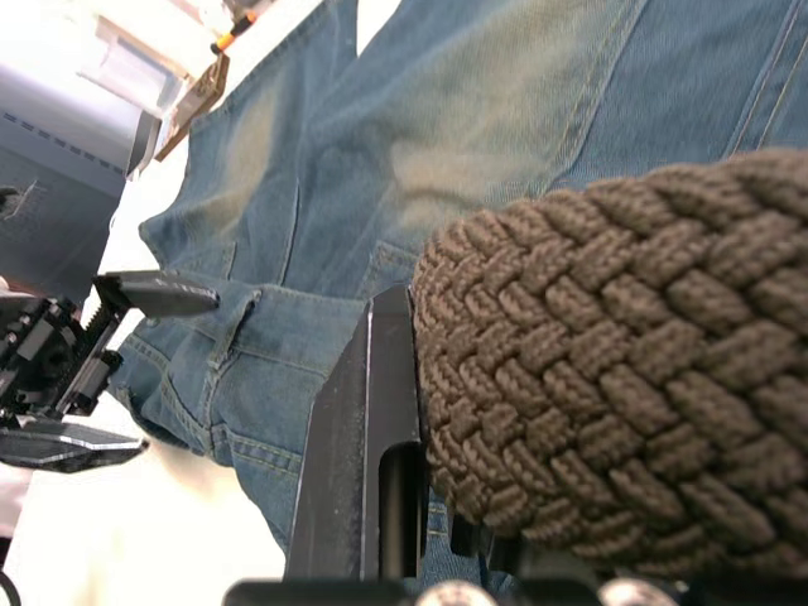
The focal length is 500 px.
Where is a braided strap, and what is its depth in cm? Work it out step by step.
Pixel: (612, 331)
Edge pixels: (611, 181), (611, 567)
Span in pixels = 567 − 181 = 386 px
Real span ≈ 4.5 cm
Distance = focal length × real span ÷ span in pixels = 500 × 4.5 ÷ 386 = 5.8 cm
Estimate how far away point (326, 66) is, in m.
0.435
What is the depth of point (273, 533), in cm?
24.0
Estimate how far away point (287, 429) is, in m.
0.246
